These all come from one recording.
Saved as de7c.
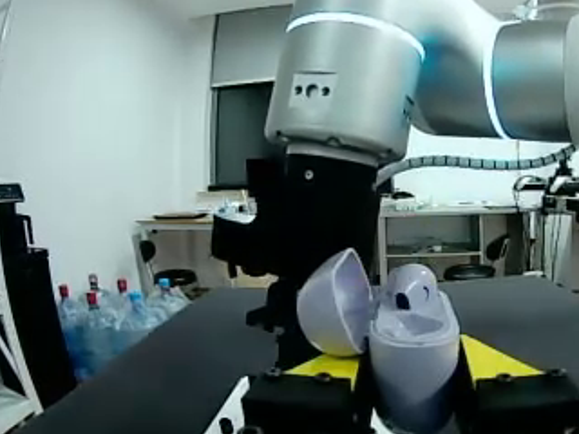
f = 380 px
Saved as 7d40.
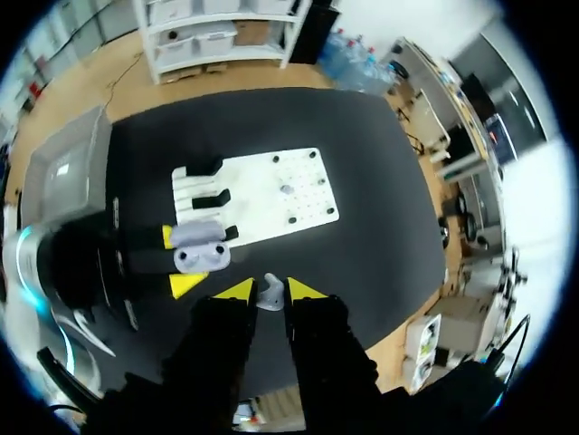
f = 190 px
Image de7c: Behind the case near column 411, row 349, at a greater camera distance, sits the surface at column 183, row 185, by 10.9 ft.
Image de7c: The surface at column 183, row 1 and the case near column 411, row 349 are 11.3 ft apart.
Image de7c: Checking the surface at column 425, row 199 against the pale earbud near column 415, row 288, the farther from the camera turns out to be the surface at column 425, row 199.
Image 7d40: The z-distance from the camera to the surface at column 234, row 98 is 1.3 ft.
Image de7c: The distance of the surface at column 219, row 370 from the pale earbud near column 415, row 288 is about 1.2 ft.
